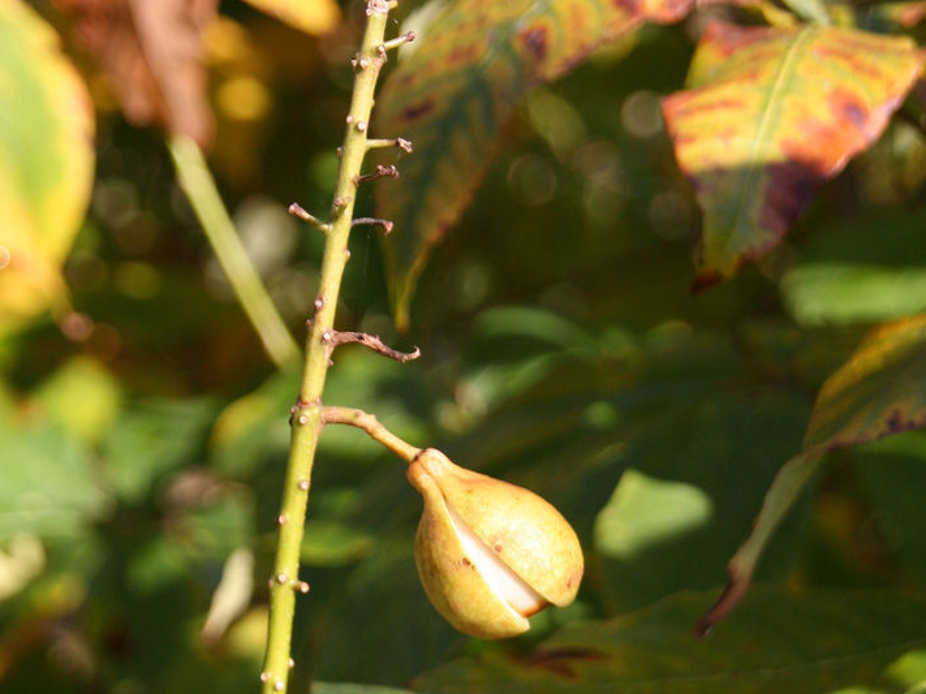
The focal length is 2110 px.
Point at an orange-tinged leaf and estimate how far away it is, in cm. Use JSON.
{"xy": [504, 68], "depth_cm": 56.3}
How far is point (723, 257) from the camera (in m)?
0.508
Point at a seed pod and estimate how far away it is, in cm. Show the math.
Location: (490, 548)
Edge pixels: (409, 462), (543, 607)
Size in pixels = sqrt((543 - 409)^2 + (607 - 462)^2) = 197 px
Actual size ≈ 3.7 cm
Depth = focal length * actual size / size in pixels = 2110 * 3.7 / 197 = 39.6 cm
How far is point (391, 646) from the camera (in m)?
0.608
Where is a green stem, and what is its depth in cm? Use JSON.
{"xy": [291, 586], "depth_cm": 39.0}
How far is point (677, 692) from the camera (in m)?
0.531
